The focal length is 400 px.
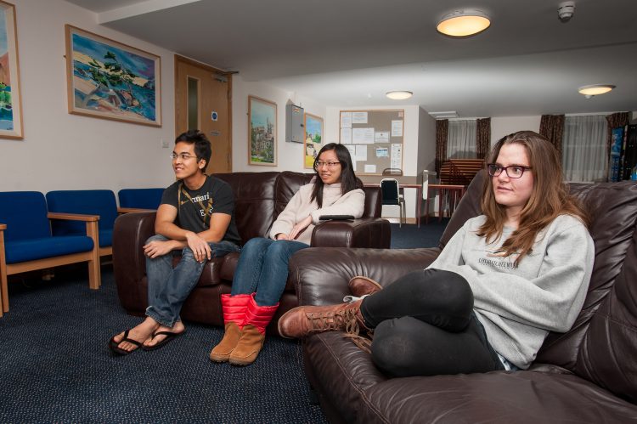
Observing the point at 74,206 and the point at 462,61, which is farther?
the point at 462,61

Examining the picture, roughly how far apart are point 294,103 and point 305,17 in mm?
3457

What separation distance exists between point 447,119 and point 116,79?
26.1 feet

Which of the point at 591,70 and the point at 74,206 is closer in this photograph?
the point at 74,206

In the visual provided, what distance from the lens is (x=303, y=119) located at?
7395mm

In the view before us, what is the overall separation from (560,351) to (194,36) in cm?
431

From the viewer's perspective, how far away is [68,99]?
140 inches

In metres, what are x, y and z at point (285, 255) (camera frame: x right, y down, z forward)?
(-0.16, 0.21, 1.92)

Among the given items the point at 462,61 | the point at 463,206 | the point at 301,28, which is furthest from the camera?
the point at 462,61

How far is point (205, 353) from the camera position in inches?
75.3

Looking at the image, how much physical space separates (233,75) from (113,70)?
1911 millimetres

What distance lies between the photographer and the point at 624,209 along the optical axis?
3.82ft

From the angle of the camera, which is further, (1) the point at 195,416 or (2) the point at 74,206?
(2) the point at 74,206

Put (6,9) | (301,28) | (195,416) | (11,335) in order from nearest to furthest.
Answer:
(195,416)
(11,335)
(6,9)
(301,28)

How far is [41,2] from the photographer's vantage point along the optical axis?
10.9 ft

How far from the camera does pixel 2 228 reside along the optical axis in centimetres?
236

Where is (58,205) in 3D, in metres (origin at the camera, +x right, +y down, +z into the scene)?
(-2.17, -0.06, 3.30)

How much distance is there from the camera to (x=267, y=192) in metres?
2.70

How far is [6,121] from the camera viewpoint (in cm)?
313

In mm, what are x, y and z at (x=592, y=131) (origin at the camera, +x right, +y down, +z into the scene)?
(6212, -1830, 8961)

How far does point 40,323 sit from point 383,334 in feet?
7.38

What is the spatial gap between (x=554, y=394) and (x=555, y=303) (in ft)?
0.85

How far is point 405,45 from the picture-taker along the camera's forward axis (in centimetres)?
433
